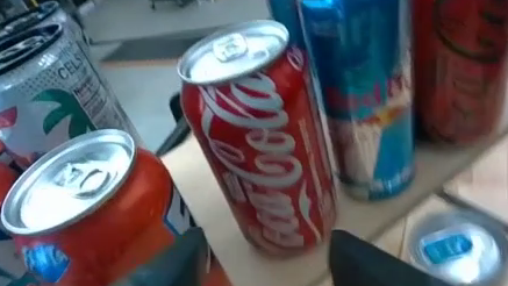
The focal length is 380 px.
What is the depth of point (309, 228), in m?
0.213
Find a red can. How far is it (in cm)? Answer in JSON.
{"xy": [250, 109], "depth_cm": 16.0}
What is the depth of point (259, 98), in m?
0.158
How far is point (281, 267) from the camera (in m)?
0.227
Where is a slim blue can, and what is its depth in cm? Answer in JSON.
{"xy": [353, 11], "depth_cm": 16.5}
